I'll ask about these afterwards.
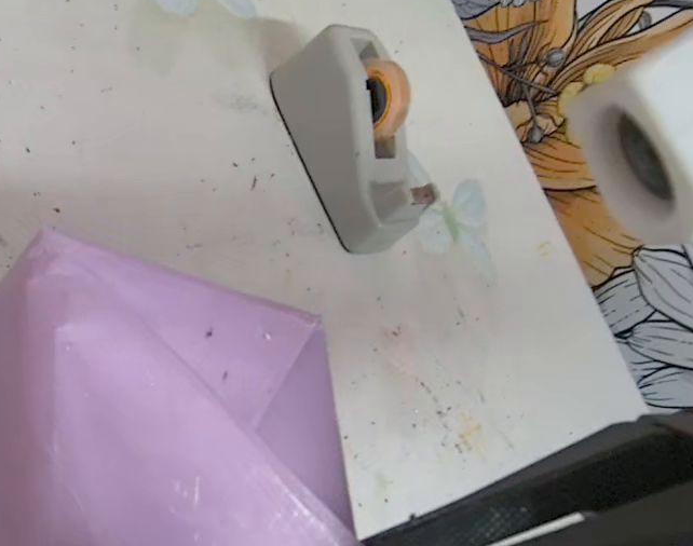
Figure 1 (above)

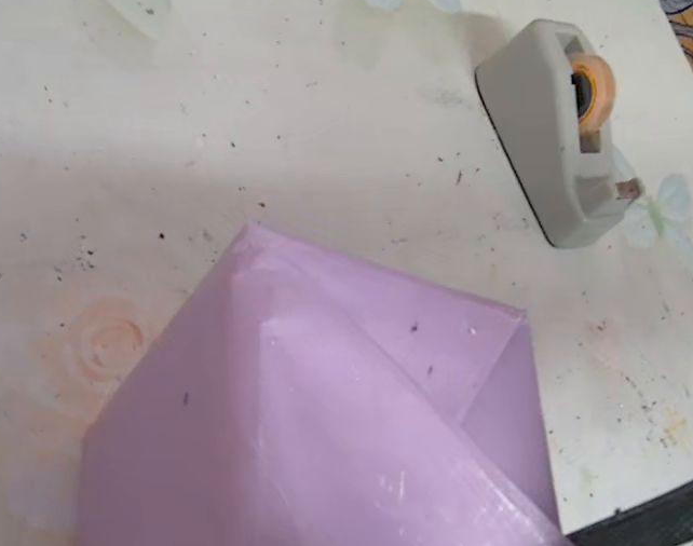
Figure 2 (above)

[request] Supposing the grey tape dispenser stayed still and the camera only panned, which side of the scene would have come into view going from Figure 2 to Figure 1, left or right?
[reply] Right
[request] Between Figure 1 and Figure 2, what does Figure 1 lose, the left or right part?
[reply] Left
